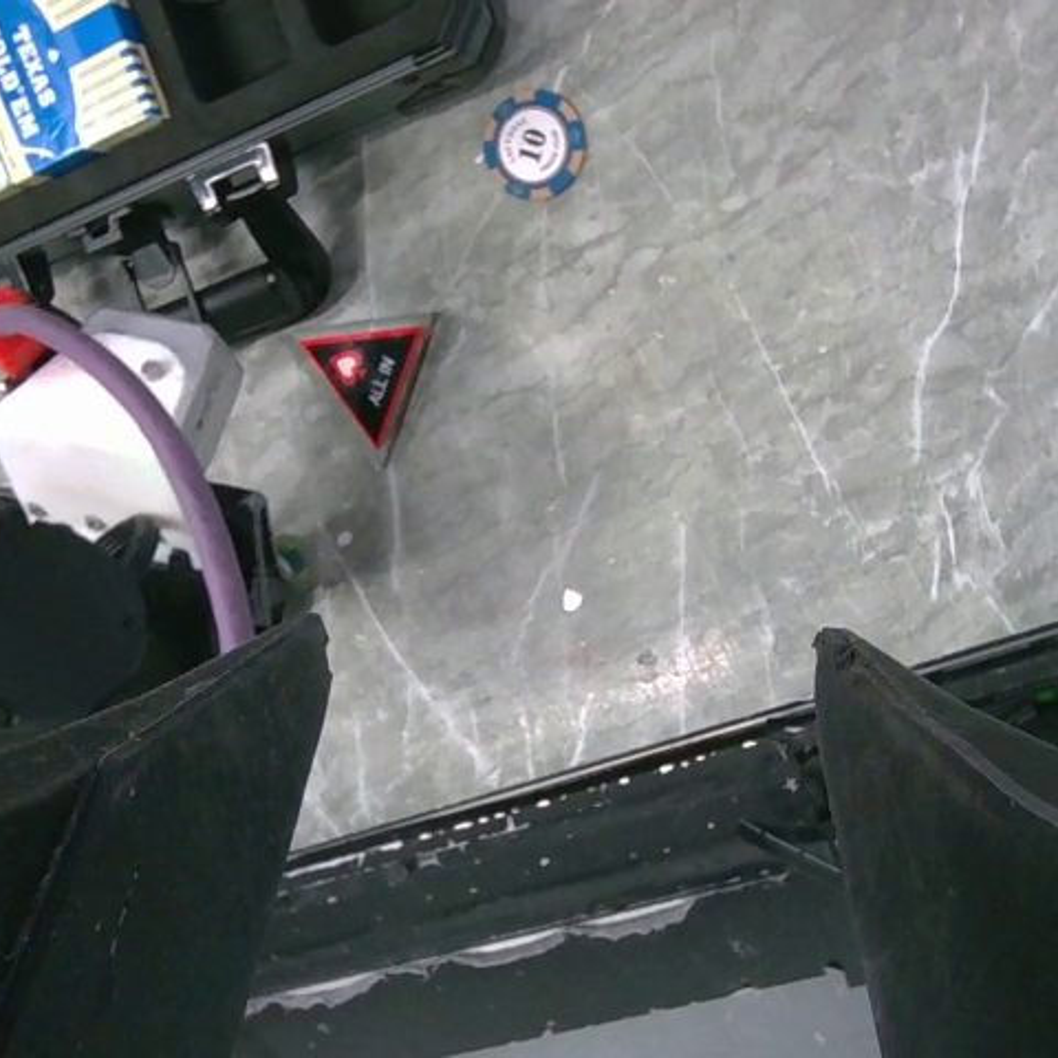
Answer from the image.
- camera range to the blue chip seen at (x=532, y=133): 36.4 cm
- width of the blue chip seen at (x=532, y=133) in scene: 4.0 cm
